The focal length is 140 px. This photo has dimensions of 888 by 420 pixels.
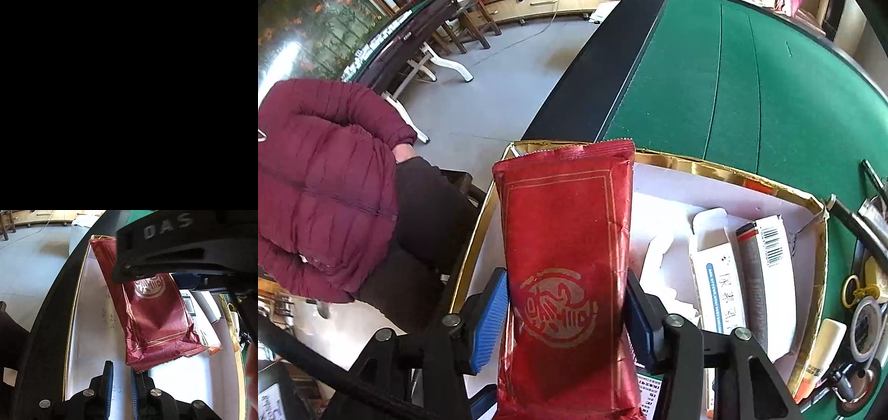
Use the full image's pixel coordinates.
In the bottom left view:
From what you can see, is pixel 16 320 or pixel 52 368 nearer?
pixel 52 368

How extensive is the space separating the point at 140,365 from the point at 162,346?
2.4 cm

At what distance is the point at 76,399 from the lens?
6.9 centimetres

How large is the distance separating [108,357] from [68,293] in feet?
0.309

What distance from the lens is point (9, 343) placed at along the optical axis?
0.283 meters

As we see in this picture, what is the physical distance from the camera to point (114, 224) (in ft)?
0.973

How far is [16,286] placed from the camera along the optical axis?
897 mm

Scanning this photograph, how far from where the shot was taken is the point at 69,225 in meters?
1.433

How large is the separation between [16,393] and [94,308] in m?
0.130

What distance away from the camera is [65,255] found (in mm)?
1180

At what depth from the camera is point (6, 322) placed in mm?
291

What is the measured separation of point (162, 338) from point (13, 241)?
194.3cm

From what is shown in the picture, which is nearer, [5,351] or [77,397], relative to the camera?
[77,397]

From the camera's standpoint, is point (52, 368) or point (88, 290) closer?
point (52, 368)

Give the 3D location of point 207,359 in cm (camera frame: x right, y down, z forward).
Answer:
(11.5, 6.0, 17.8)

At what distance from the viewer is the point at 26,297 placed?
88.8cm

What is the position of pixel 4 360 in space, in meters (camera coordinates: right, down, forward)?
(-0.341, 0.115, 0.268)
